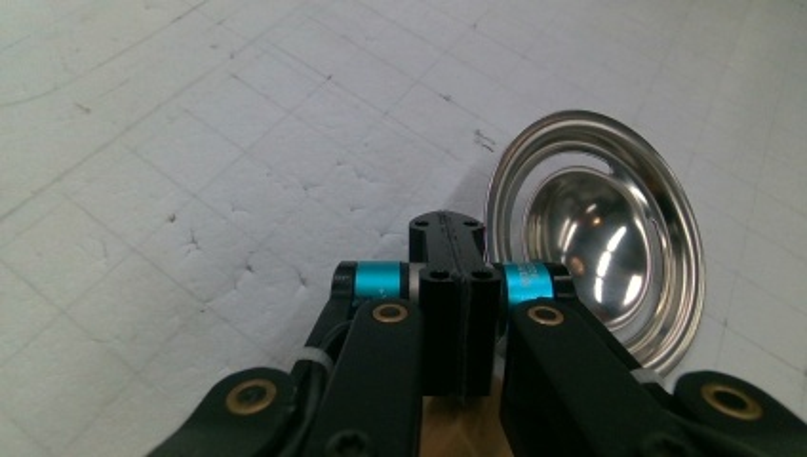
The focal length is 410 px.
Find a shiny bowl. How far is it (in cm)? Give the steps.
Location: (587, 208)
Edges: (503, 154), (703, 293)
Apparent size = √((703 − 503)² + (293 − 154)²) = 244 px
Actual size ≈ 6.0 cm
Depth = focal length × actual size / apparent size = 410 × 6.0 / 244 = 10.1 cm
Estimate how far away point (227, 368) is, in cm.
9.5
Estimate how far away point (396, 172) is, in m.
0.127
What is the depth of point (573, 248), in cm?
10.6
